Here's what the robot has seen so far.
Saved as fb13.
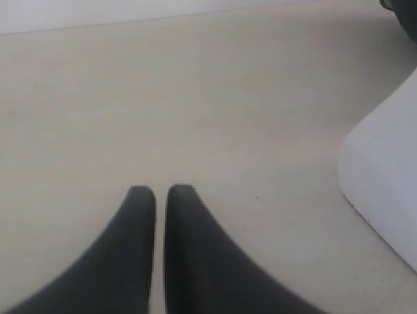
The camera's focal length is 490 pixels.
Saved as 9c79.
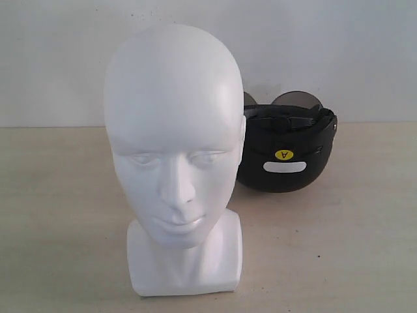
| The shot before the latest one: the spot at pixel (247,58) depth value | 49.8 cm |
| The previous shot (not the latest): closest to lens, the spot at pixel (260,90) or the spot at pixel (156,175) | the spot at pixel (156,175) |
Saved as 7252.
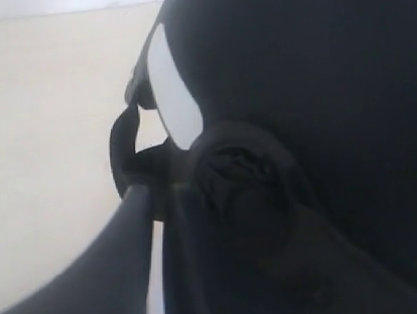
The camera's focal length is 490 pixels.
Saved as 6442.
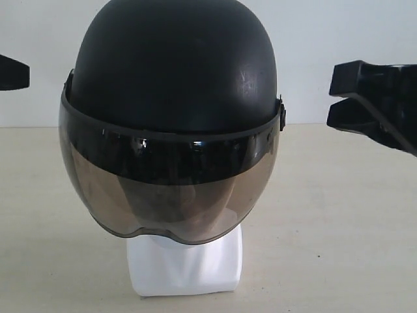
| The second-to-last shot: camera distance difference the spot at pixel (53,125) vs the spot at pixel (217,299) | 46.3 cm |
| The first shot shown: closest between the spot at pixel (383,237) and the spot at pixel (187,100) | the spot at pixel (383,237) |
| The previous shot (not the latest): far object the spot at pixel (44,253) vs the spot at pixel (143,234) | the spot at pixel (44,253) |
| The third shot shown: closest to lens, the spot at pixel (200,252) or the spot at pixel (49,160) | the spot at pixel (200,252) |
